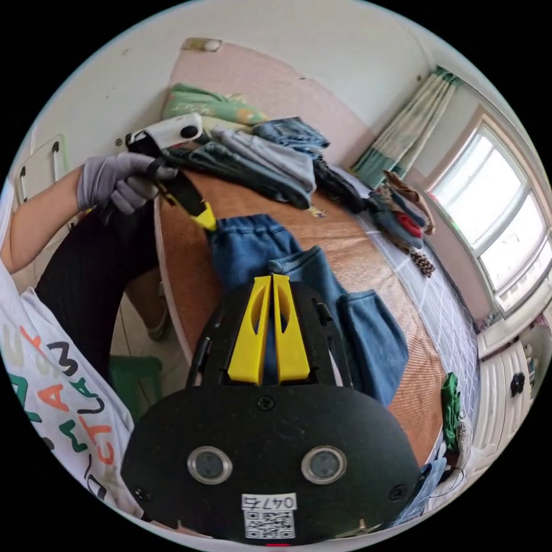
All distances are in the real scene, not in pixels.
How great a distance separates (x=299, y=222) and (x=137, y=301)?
0.789 metres

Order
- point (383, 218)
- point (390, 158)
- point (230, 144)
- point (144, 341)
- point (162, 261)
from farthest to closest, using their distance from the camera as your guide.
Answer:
point (390, 158) > point (383, 218) > point (144, 341) > point (230, 144) > point (162, 261)

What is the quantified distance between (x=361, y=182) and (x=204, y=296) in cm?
291.3

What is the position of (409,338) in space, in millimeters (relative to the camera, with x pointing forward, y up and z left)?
(577, -262, -621)

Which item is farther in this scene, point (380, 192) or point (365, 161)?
point (365, 161)

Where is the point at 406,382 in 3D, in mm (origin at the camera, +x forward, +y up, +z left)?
(441, -397, -512)

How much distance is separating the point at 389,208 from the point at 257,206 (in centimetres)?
101.6

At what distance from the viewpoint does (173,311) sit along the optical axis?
0.316 m

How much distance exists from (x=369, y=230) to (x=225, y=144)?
3.133 feet

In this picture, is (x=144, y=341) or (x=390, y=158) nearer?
(x=144, y=341)

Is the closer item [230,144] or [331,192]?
[230,144]

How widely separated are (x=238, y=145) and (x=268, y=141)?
0.299 meters

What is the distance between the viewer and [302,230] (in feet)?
1.982

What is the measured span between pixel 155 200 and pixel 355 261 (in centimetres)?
82.9

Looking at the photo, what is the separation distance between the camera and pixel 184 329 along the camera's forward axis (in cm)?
30.2

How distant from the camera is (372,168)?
6.801 ft

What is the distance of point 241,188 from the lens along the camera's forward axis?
22.96 inches

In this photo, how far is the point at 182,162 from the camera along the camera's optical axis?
0.517 metres

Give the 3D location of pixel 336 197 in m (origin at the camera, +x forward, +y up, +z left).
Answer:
(0.926, 0.547, -0.385)

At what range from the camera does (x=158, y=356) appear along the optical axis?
2.562 feet

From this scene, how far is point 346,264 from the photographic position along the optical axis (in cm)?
61.7

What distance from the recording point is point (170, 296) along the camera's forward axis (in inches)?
12.97

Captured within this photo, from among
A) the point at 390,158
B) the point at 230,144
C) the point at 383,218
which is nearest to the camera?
the point at 230,144
